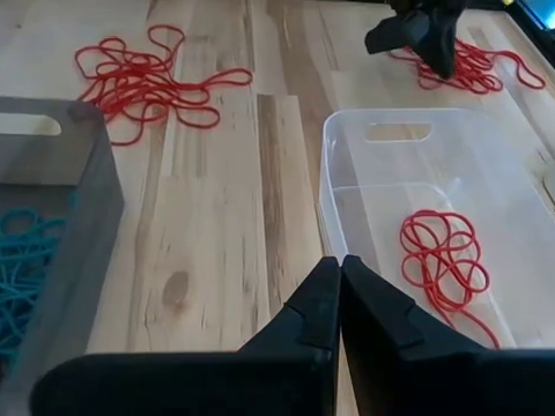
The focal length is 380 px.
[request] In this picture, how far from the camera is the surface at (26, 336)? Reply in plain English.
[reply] It's roughly 17.1 cm from the lens.
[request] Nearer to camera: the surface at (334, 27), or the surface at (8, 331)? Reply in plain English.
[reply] The surface at (8, 331) is the nearer one.
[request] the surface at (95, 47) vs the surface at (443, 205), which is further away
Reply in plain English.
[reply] I'd go with the surface at (95, 47).
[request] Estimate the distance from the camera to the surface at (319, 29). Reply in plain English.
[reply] The surface at (319, 29) sits about 49.5 cm away.
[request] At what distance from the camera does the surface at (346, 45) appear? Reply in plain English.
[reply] Close to 47.7 cm.
